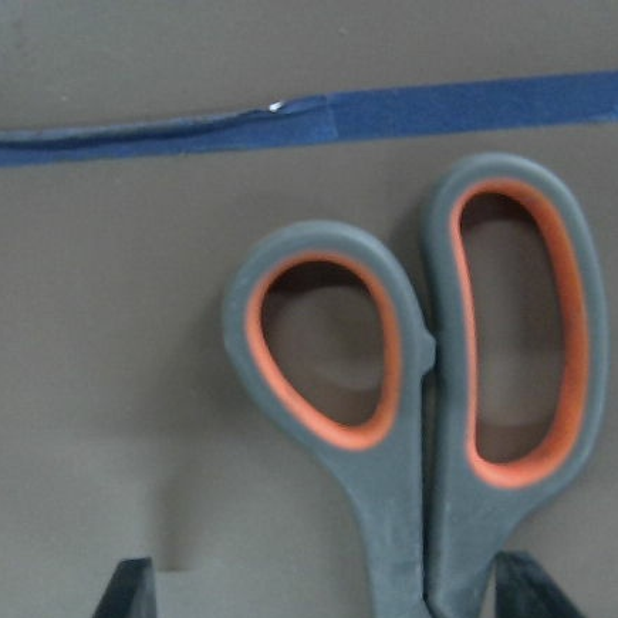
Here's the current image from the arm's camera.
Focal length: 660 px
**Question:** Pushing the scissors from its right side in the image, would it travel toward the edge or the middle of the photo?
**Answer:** The middle.

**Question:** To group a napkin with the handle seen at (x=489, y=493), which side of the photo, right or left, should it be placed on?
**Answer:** Right.

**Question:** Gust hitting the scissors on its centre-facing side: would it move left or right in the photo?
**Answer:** Right.

